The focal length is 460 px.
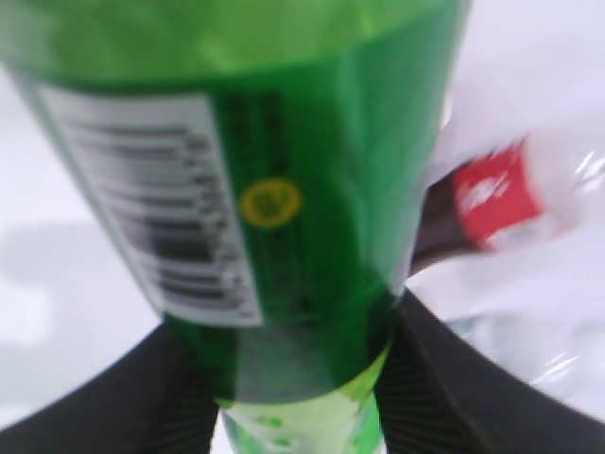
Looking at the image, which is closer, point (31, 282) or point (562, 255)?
point (31, 282)

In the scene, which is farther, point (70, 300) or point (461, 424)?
point (70, 300)

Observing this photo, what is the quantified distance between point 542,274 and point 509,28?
0.594 feet

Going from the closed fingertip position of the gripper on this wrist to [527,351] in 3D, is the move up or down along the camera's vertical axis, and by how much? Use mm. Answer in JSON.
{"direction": "down", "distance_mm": 78}

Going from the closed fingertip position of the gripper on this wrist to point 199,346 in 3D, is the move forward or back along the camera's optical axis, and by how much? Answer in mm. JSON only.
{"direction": "back", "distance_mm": 36}

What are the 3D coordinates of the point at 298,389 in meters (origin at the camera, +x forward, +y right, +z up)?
(0.087, -0.001, -0.034)

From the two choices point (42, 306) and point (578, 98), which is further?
point (578, 98)

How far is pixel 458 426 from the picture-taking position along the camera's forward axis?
0.197 feet

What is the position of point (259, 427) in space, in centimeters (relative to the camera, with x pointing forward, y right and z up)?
(9.9, -1.0, -4.6)

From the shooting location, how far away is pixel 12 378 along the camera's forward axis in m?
0.193

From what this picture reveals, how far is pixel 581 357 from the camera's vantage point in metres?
0.348

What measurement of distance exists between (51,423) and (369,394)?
0.214 ft

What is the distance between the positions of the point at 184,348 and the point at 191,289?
0.016 m

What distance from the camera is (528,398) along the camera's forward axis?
0.067 meters

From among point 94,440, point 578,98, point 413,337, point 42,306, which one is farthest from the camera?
point 578,98

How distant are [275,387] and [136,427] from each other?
0.100 feet

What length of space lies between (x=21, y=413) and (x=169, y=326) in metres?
0.149

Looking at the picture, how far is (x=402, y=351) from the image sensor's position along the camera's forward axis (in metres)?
0.087

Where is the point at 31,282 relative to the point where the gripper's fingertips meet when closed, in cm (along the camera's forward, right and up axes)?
(8.7, -12.0, -0.7)

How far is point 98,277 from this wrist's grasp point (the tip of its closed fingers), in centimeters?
14.3

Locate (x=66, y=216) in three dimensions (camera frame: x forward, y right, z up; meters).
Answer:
(0.226, -0.115, -0.003)

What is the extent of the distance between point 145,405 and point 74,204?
190 millimetres

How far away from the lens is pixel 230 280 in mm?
68

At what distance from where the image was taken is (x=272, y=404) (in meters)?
0.090

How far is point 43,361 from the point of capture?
20.1 centimetres

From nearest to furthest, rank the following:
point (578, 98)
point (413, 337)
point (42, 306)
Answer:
point (413, 337) < point (42, 306) < point (578, 98)

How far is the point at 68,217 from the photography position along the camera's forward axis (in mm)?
227
